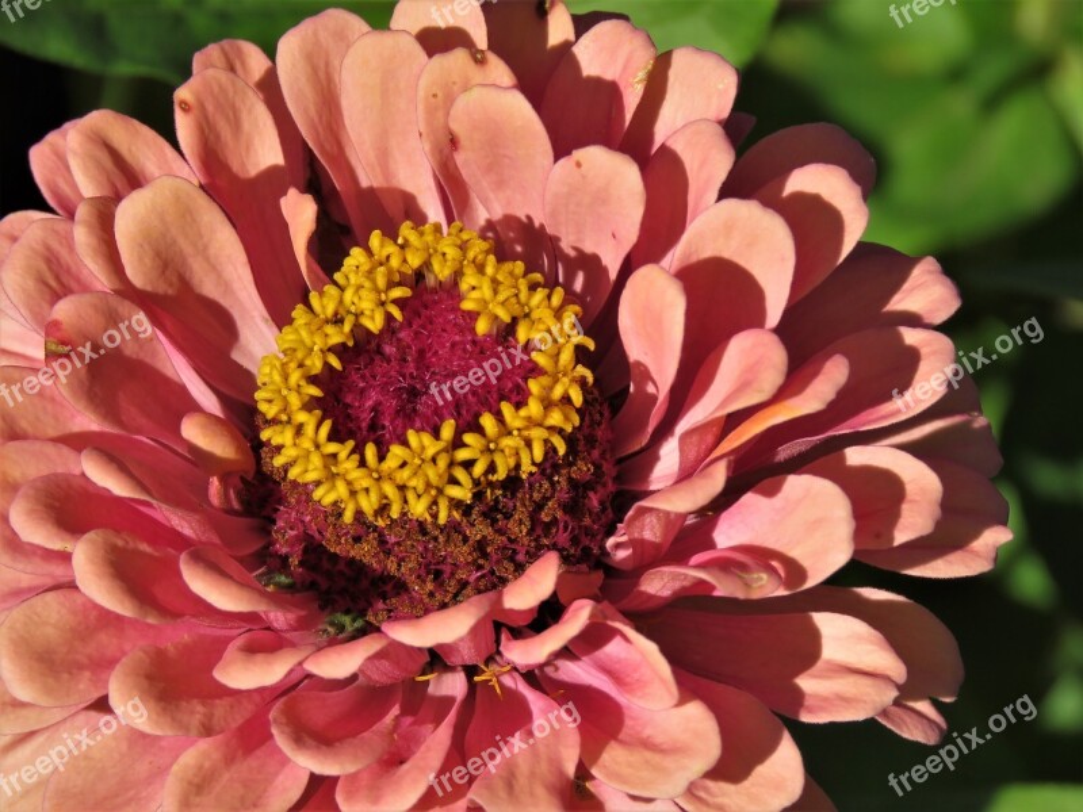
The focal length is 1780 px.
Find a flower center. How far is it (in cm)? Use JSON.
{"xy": [429, 429], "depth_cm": 12.2}
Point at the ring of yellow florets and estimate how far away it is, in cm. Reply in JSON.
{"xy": [421, 452], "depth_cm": 12.0}
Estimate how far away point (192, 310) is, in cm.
13.2
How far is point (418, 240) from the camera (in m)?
0.130
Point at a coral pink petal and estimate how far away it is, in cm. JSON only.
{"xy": [241, 176], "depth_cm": 13.2}
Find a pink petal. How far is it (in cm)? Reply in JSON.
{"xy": [785, 658], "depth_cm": 12.0}
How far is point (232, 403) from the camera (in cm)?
13.5
